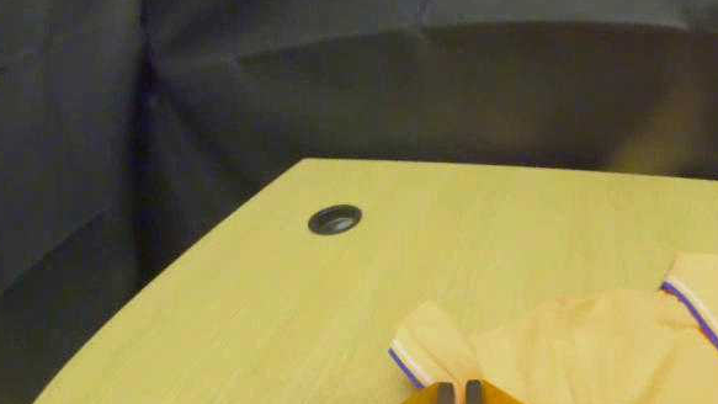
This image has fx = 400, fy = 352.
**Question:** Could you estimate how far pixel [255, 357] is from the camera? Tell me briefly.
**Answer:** Pixel [255, 357] sits about 0.241 m away.

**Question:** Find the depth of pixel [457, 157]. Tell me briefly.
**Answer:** It's roughly 0.494 m from the lens.

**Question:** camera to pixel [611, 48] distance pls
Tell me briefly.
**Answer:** Maybe 0.321 m.

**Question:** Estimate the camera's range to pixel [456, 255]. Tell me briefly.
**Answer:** Roughly 0.299 m.

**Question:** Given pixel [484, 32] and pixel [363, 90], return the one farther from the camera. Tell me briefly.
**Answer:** It's pixel [363, 90].

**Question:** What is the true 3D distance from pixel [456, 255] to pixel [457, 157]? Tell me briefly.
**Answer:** ~0.232 m

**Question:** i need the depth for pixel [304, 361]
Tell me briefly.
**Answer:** That's 0.231 m.

